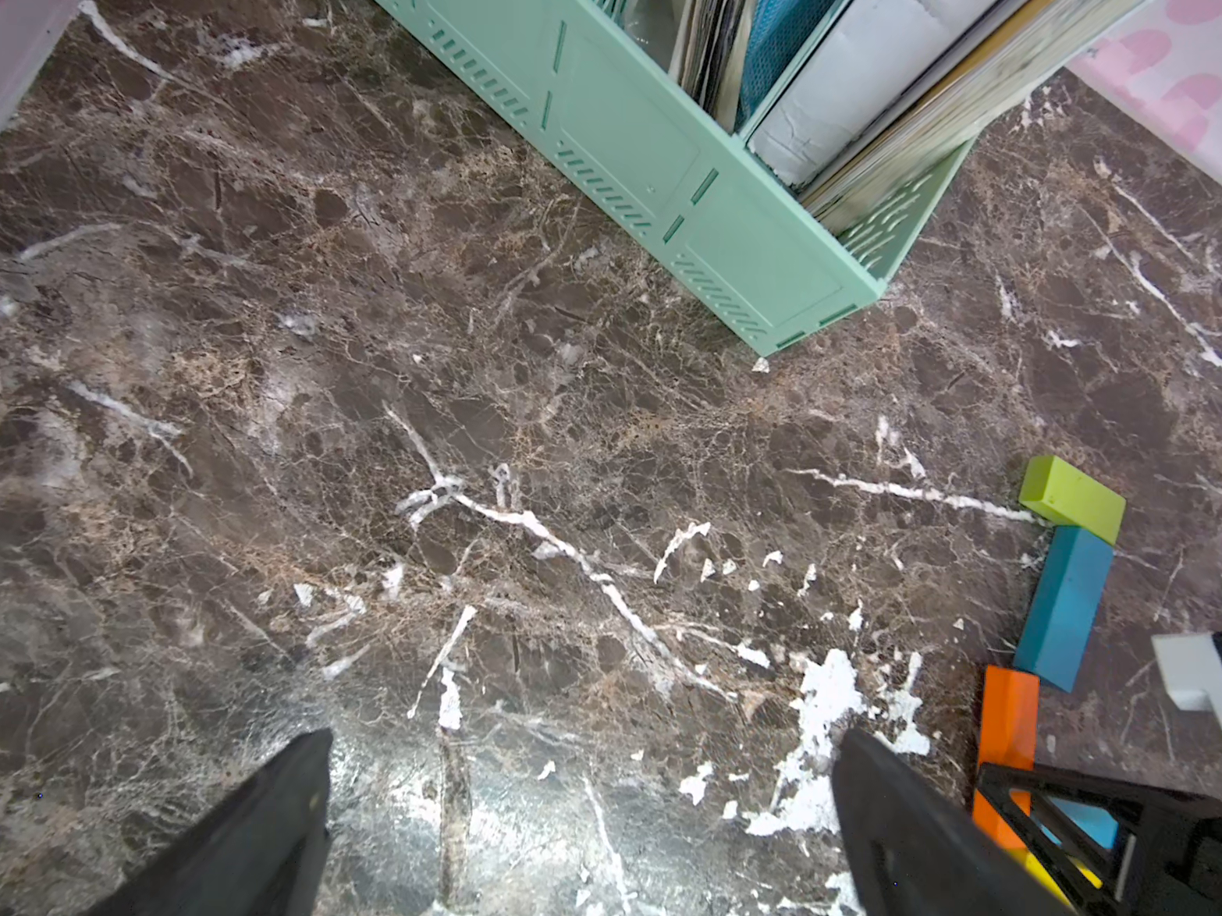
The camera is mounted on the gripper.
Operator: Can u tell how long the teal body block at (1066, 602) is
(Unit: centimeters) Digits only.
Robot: 8.9
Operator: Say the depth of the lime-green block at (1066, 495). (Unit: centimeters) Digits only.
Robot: 31.8
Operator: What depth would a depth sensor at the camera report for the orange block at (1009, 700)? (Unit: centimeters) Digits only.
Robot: 30.2
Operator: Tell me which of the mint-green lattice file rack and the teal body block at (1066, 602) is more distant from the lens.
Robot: teal body block
